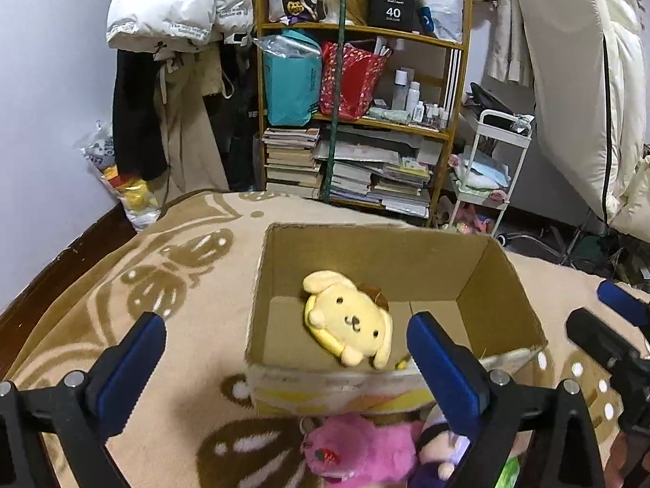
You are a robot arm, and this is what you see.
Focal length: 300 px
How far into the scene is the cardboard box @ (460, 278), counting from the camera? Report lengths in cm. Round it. Estimated at 31 cm.
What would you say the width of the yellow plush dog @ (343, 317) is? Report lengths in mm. I'd estimate 66 mm.
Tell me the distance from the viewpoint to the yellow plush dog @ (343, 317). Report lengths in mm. Roughly 264 mm.
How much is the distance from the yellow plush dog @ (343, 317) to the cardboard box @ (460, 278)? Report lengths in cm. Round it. About 16 cm apart.
